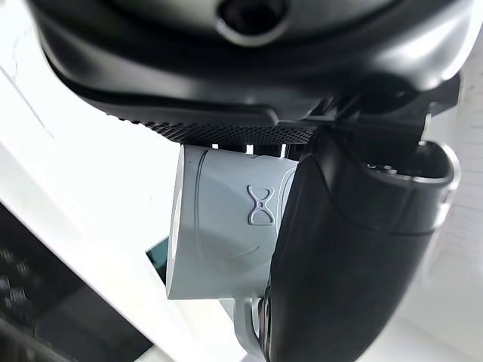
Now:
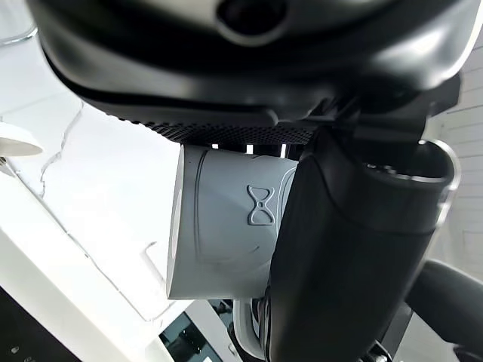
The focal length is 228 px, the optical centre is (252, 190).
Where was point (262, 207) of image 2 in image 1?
moved
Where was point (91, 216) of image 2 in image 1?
[77, 121]
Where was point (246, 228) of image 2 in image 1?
moved
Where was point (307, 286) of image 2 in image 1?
on the gripper
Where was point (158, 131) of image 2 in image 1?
on the gripper
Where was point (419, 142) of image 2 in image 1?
on the gripper
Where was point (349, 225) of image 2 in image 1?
on the gripper
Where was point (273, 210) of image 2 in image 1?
moved
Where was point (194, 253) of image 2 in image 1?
moved
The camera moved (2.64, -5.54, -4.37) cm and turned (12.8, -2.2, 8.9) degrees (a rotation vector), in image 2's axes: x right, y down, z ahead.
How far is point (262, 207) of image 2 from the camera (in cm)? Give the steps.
In image 1: it moved, so can't triangulate
Estimated depth ≈ 9.8 cm
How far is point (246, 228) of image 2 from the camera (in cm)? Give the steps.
In image 1: it moved, so can't triangulate
Estimated depth ≈ 9.6 cm
